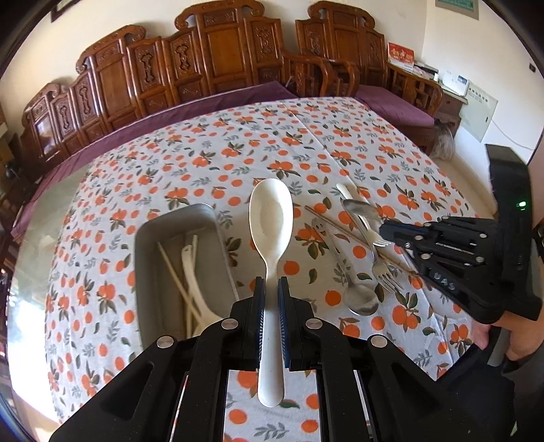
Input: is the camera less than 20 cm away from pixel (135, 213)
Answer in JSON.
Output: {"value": false}
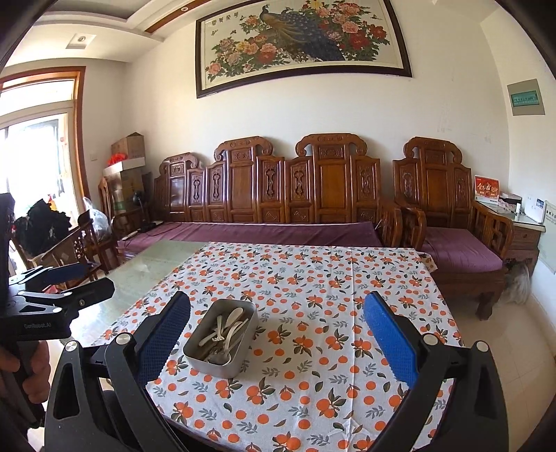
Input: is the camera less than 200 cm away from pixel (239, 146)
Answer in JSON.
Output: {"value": true}
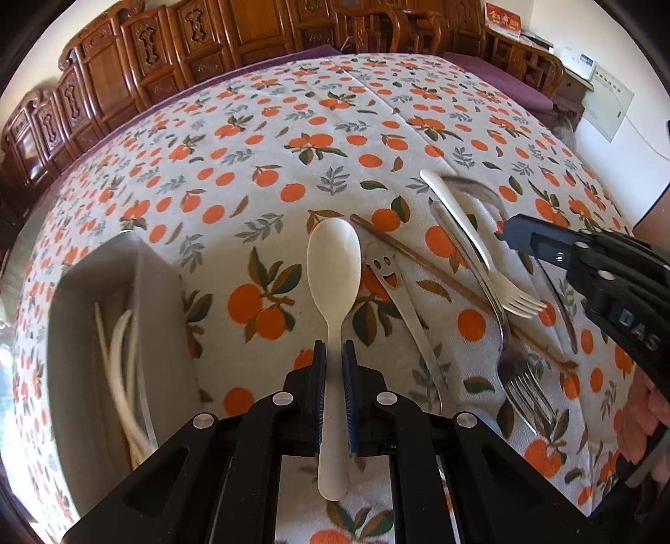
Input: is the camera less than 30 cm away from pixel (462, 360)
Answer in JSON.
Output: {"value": true}
